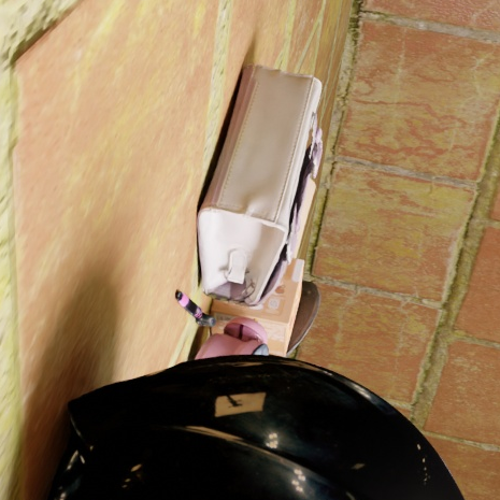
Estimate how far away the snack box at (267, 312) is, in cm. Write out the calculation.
Endpoints: (287, 267), (286, 356)
Real span ≈ 10.6 cm
Span in pixels = √((287 - 286)² + (356 - 267)²) = 89 px
Focal length ≈ 990 px
Distance = focal length · real span / span in pixels = 990 · 10.6 / 89 = 117.9 cm
